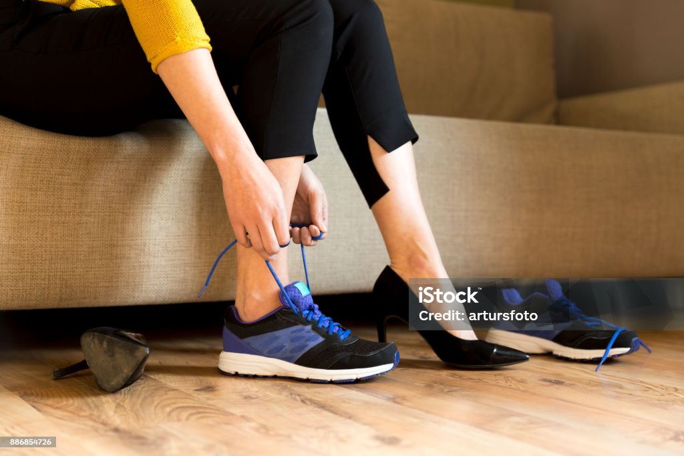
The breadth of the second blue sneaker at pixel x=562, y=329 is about 0.3 ft.
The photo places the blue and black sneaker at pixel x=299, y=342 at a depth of 4.8 ft.
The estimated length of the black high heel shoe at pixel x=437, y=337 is 0.8 ft.
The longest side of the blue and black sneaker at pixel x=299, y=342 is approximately 0.9 ft.
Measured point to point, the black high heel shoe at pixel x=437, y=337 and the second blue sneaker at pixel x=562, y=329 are 0.7 ft apart.
